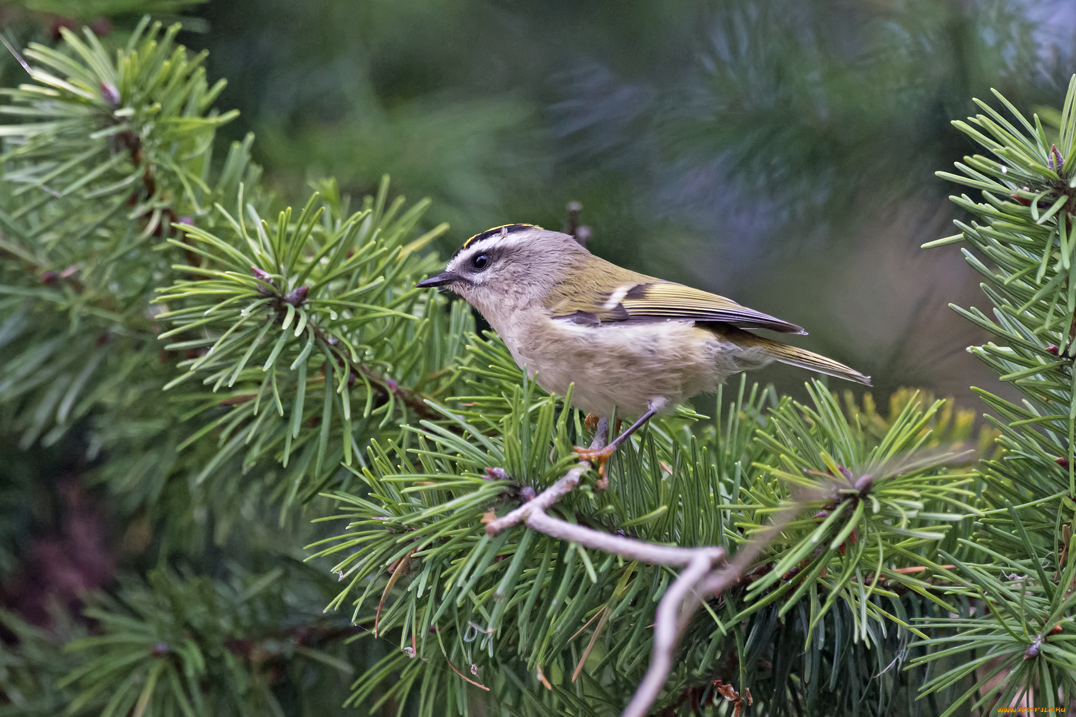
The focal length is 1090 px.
(1) How much does the small bird at column 611, row 327 measure along its longest side? A rough figure will do.
Solution: 9 cm
(2) Do you know how wide the small bird at column 611, row 327 is? A rough figure will do.
Solution: 4 cm
(3) What is the distance between the camera and the small bird at column 611, row 327? A rough figure will do.
Solution: 22 cm
